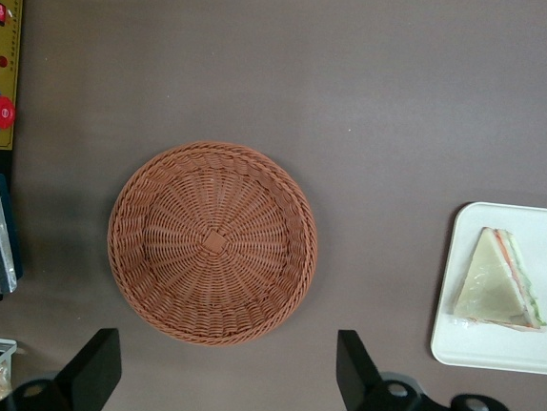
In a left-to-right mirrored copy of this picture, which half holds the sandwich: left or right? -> left
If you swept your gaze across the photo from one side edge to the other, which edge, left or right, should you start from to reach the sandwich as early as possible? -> right
